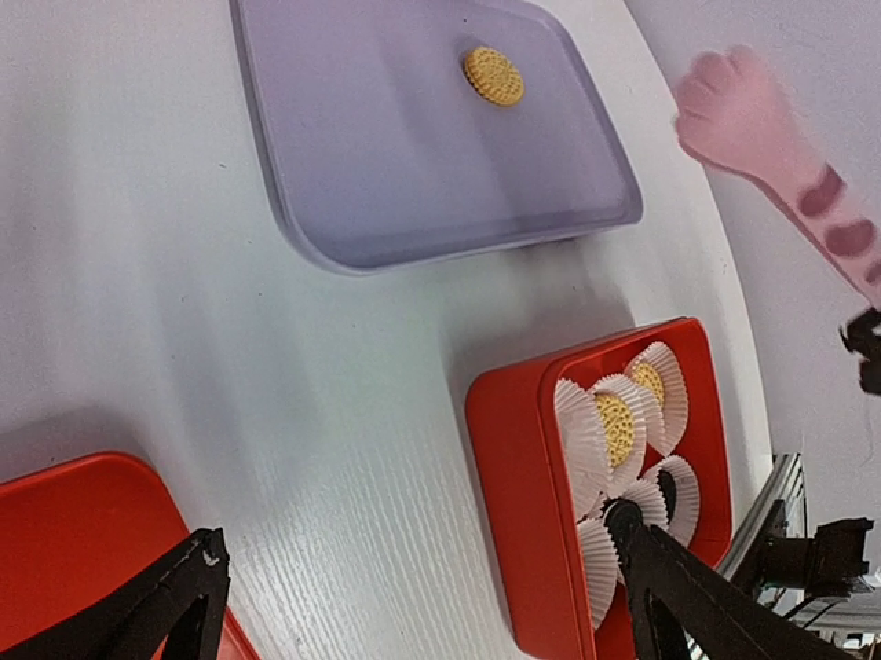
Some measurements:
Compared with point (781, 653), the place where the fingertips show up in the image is higher.
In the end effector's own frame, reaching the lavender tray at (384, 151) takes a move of 2 cm left, 7 cm up and 19 cm forward.
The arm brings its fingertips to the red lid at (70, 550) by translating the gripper 14 cm left, 5 cm down and 2 cm forward.
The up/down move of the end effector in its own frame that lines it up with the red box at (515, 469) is 7 cm down.
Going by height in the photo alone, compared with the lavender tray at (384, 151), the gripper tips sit lower.
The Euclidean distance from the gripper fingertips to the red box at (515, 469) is 13 cm.
